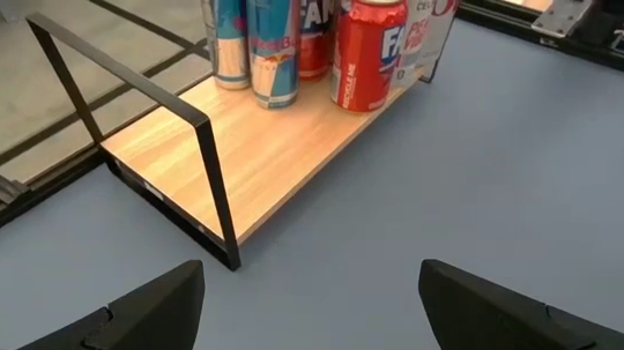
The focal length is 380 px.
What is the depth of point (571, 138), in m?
0.458
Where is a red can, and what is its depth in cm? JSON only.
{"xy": [372, 19], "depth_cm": 33.7}
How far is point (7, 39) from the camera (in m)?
2.092
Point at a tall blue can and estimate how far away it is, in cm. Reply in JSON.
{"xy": [231, 29], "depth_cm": 39.2}
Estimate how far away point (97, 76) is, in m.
1.848
